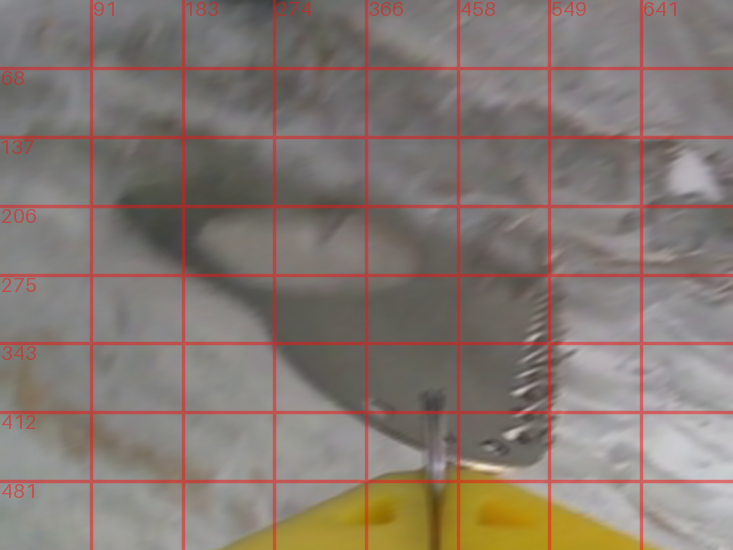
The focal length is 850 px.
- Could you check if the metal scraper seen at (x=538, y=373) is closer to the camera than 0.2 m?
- No.
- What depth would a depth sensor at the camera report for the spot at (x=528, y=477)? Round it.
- 0.24 m.
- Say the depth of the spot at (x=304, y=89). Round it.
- 0.24 m.
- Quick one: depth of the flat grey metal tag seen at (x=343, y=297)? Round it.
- 0.23 m.
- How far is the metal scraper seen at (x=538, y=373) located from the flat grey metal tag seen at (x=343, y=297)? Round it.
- 0.06 m.
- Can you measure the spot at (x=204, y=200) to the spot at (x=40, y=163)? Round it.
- 0.04 m.
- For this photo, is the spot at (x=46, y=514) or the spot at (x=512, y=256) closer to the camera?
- The spot at (x=46, y=514).
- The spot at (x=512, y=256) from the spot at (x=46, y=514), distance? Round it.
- 0.14 m.
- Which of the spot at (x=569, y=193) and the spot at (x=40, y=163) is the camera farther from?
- The spot at (x=569, y=193).
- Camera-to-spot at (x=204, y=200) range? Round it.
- 0.22 m.
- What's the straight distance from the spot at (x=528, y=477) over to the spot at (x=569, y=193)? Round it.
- 0.09 m.
